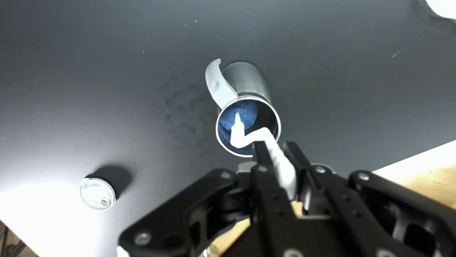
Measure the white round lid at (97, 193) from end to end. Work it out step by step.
True size ≈ 8.7 cm
Edge pixels: (79, 193), (114, 193)
Size in the image = 114 − 79 = 35 px
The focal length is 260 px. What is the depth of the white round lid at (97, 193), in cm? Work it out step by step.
Distance from the camera = focal length × true size ÷ size in the image = 260 × 8.7 ÷ 35 = 64.6 cm
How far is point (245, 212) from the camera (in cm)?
12.5
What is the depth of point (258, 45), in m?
0.519
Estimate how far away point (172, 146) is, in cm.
60.4
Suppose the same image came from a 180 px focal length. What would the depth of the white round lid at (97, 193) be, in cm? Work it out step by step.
Distance from the camera = focal length × true size ÷ size in the image = 180 × 8.7 ÷ 35 = 44.7 cm
